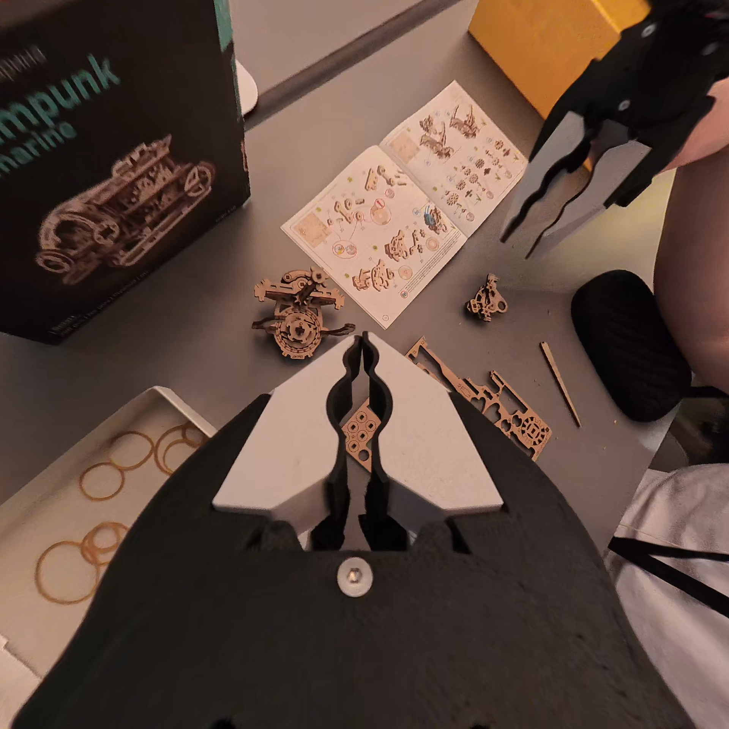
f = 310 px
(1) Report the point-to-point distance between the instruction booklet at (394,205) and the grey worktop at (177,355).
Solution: About 254 millimetres apart.
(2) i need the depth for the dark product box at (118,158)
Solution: About 160 millimetres from the camera.
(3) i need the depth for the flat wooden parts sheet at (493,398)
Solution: The camera is 322 millimetres from the flat wooden parts sheet at (493,398).
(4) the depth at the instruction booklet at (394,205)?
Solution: It's roughly 320 millimetres from the lens.
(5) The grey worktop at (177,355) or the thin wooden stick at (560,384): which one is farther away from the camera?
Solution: The thin wooden stick is the farther one.
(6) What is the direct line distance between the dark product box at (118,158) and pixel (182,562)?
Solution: Roughly 201 millimetres.
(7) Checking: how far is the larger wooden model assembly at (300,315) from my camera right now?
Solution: Around 267 millimetres.
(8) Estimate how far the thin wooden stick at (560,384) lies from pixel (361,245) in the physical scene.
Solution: Estimated: 272 millimetres.
